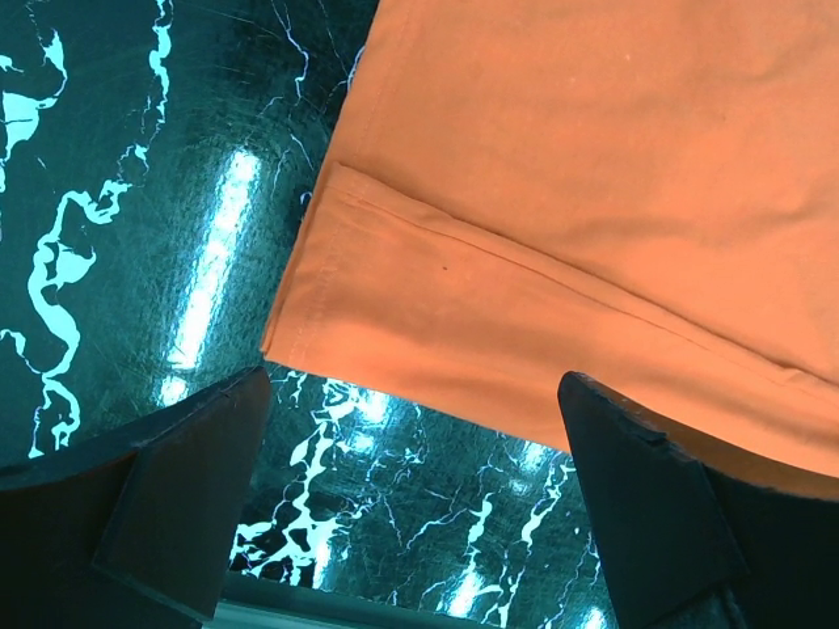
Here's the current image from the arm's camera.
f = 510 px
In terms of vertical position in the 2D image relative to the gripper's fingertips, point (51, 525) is further down.
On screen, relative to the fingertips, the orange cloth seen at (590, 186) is higher.
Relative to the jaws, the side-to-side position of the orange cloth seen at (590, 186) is 8.3 cm to the right.
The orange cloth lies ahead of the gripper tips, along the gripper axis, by 12.8 cm.
